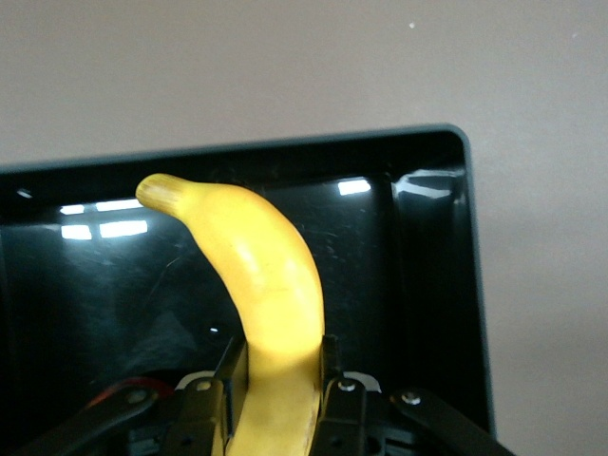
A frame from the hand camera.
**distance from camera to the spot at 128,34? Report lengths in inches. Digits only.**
10.7

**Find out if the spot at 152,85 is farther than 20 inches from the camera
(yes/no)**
No.

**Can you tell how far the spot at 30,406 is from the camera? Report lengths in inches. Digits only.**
10.6

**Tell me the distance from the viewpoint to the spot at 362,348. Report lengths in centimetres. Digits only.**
28.8

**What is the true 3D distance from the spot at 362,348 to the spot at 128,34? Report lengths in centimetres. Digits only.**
29.7

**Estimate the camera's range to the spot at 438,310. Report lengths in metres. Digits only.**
0.242

